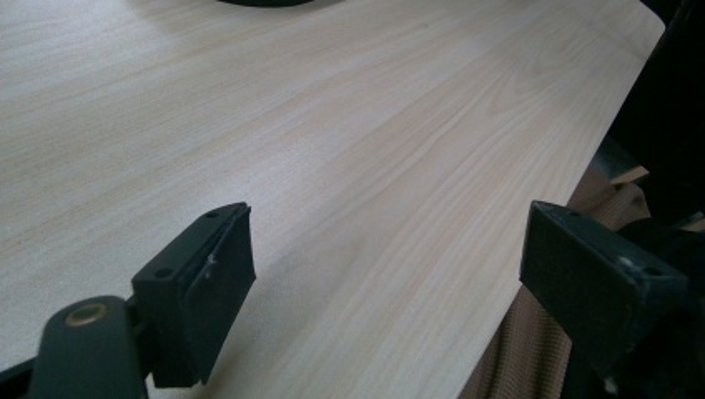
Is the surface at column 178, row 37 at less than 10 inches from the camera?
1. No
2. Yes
2
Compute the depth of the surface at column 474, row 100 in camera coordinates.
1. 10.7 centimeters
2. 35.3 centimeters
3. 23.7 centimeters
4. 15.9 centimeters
3
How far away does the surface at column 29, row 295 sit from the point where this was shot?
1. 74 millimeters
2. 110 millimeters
2
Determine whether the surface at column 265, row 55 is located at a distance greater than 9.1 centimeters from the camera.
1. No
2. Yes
2
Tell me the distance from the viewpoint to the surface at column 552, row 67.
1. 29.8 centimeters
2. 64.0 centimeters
1
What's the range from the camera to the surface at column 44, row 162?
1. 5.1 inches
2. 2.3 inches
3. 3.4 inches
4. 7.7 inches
1
